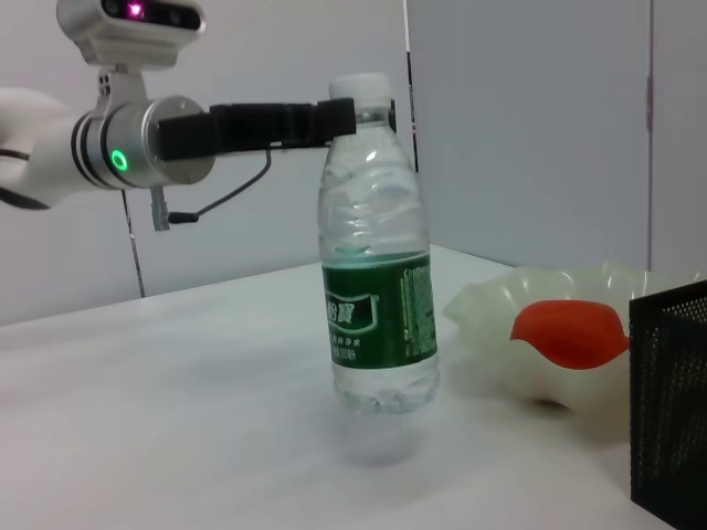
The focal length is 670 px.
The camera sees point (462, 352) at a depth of 569 mm.
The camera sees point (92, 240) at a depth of 838 mm.
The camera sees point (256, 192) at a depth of 895 mm.
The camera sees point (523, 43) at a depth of 723 mm.
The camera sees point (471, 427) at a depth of 442 mm.
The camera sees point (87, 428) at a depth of 493 mm.
